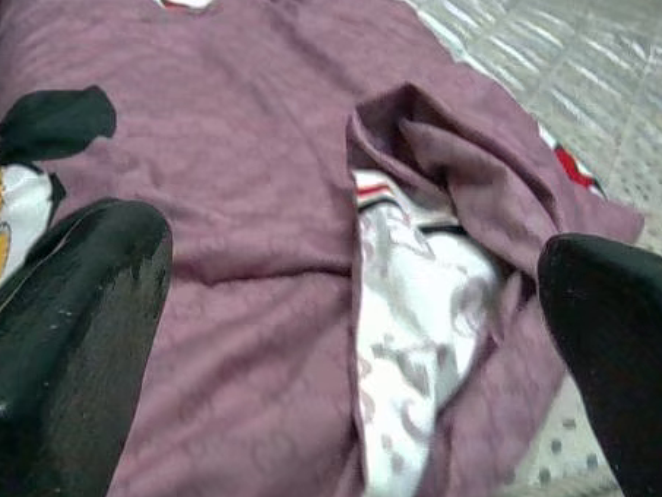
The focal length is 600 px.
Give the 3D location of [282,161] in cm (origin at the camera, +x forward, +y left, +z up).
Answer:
(39.6, 3.3, 5.9)

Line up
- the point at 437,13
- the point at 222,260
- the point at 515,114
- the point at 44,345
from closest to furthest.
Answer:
the point at 44,345 → the point at 222,260 → the point at 515,114 → the point at 437,13

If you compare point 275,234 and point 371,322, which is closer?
point 371,322

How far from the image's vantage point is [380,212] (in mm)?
299

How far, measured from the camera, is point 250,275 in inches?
12.05

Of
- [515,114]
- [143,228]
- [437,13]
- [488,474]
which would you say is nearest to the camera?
[143,228]

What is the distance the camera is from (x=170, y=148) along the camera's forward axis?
1.285ft

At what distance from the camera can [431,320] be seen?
0.810 ft

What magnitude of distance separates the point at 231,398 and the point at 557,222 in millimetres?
173

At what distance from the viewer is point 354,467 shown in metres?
0.217

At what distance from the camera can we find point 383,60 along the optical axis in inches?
21.24

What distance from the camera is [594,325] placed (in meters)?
0.088

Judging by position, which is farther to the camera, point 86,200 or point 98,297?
point 86,200

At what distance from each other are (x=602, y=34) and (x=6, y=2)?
2.451 ft

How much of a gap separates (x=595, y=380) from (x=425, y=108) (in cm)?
25.8

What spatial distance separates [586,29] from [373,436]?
0.772m

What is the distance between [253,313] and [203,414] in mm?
61

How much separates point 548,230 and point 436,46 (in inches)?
15.18

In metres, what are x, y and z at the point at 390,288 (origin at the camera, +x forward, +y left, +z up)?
(0.263, -0.026, -0.017)

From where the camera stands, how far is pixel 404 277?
0.265m

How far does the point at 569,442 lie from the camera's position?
300mm

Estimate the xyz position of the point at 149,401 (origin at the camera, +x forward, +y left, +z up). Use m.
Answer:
(0.240, 0.073, -0.061)

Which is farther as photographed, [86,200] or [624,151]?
[624,151]
